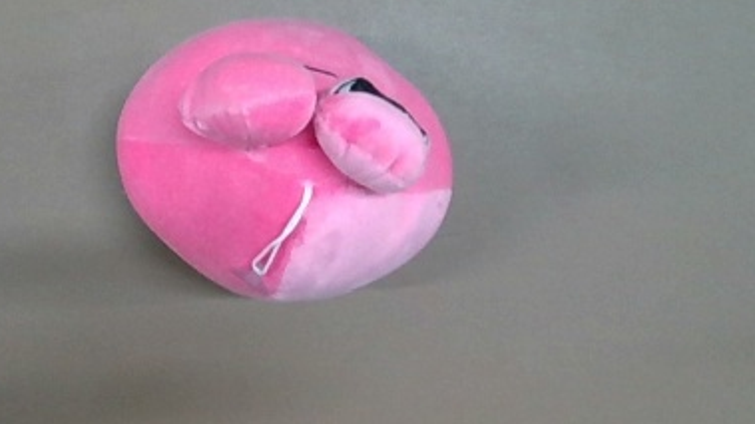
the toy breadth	0.164 m
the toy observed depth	0.353 m
